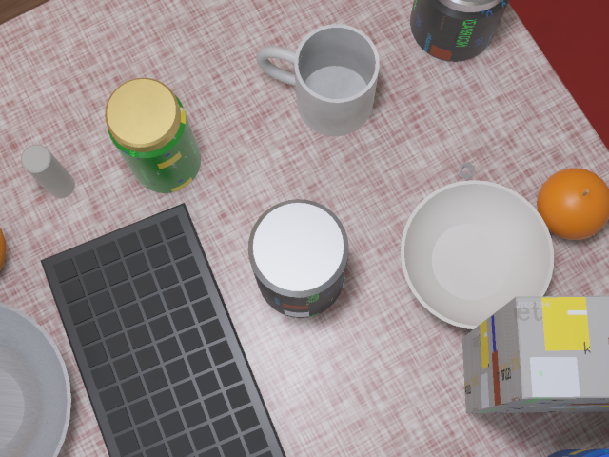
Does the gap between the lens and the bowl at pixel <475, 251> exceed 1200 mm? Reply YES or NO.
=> NO
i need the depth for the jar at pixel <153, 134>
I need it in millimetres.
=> approximately 659 mm
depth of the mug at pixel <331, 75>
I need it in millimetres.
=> approximately 793 mm
